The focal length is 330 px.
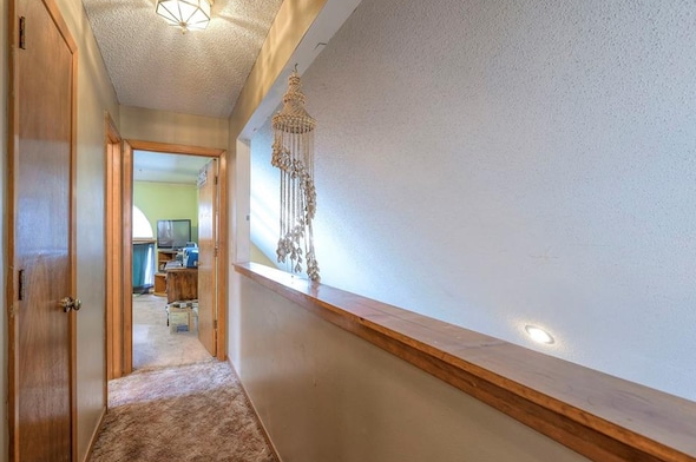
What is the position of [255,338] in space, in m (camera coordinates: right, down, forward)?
(-0.60, 0.70, 2.13)

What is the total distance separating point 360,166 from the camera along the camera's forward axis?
2.30 meters

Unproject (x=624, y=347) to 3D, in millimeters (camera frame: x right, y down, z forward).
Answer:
(1776, 749, 2199)

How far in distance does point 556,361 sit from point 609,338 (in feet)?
7.04

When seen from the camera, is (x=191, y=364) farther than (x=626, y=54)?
Yes

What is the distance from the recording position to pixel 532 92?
4.66 ft

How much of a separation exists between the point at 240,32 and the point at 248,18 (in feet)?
0.46

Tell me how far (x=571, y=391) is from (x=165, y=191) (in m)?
7.58

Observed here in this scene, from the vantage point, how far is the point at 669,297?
5.91 feet

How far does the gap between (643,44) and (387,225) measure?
5.45 feet

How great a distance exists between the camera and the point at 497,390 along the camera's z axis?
1.88 ft

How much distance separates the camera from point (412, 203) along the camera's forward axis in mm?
2202

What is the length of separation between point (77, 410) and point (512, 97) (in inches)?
95.8

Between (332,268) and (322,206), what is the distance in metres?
1.02

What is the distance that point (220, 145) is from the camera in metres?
3.03

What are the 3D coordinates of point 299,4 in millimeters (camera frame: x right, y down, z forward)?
(-206, -945, 1390)

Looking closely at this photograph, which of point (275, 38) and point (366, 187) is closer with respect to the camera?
point (275, 38)

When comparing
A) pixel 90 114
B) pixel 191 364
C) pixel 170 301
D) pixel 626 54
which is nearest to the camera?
pixel 626 54

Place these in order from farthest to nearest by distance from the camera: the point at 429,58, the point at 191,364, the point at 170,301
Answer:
the point at 170,301 → the point at 191,364 → the point at 429,58

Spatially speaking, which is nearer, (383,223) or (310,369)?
(310,369)

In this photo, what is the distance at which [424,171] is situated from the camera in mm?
1971

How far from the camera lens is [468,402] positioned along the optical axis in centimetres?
65

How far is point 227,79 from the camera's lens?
2304mm
